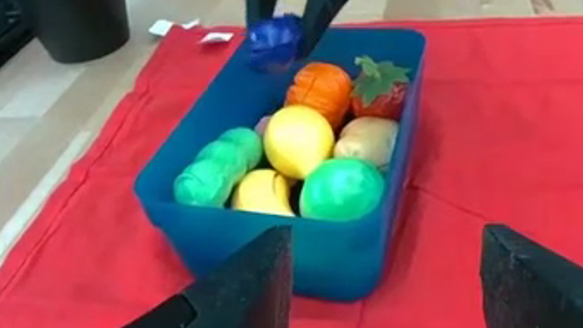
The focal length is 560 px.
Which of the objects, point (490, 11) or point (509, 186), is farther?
point (490, 11)

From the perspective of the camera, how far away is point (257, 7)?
0.344 metres

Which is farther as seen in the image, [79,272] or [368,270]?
[79,272]

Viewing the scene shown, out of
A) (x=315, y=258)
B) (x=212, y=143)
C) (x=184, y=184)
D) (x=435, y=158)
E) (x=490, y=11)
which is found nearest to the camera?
(x=315, y=258)

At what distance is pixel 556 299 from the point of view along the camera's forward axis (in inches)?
2.86

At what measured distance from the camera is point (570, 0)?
20.19 inches

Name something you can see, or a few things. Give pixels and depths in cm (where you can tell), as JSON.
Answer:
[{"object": "dark teal tupperware", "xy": [284, 248]}, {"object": "lemon", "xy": [296, 139], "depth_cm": 32.9}, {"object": "purple eggplant", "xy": [269, 43], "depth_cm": 32.3}]

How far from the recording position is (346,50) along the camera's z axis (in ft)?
1.270

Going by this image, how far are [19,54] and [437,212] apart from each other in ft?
1.581

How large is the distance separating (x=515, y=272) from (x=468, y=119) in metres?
0.321

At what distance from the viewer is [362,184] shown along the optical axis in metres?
0.284

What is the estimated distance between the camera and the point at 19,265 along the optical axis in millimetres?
338

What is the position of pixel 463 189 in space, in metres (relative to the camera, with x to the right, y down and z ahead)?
(0.104, 0.016, 0.331)

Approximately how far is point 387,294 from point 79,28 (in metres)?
0.402

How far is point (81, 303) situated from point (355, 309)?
14.9cm

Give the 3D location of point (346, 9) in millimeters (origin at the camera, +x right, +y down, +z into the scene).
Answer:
(57, -159, 568)

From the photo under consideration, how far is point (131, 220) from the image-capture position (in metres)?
0.359

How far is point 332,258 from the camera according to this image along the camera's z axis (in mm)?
259
